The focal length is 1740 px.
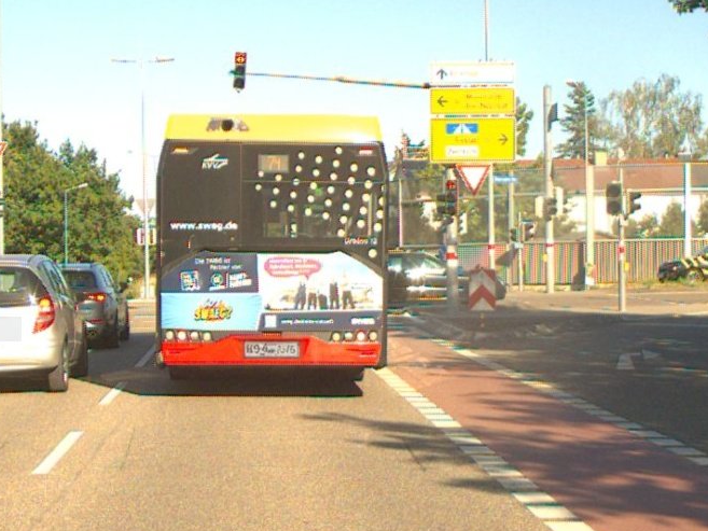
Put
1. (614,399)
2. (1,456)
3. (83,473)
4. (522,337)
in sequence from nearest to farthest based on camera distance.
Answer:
(83,473)
(1,456)
(614,399)
(522,337)

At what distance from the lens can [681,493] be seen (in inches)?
467

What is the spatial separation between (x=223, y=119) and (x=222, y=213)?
100 centimetres

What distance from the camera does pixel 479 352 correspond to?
28087 mm

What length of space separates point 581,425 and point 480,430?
1160 mm

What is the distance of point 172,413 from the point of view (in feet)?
57.1

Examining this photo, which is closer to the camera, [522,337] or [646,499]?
[646,499]

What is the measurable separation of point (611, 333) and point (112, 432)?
19882 millimetres

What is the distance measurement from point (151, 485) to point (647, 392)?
9.76 m

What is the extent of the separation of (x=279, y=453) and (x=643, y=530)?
4.38m

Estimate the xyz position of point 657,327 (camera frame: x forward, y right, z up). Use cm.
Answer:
(3590, 621, -123)

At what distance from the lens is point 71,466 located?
13070 mm

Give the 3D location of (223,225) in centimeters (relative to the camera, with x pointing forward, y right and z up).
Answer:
(1886, -141, 41)

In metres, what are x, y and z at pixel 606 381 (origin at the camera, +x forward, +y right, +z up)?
(22.21, 3.19, -1.41)

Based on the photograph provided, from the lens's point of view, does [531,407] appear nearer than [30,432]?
No

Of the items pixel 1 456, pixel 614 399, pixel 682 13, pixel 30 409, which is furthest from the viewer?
pixel 682 13

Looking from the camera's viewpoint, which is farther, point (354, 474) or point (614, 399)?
point (614, 399)

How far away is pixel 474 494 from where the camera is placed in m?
11.7

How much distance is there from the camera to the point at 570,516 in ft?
35.4

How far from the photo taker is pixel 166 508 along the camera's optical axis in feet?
35.6

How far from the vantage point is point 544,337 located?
32.9 meters

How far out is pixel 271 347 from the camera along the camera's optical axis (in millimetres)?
19000

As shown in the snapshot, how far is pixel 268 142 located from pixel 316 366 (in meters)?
2.55
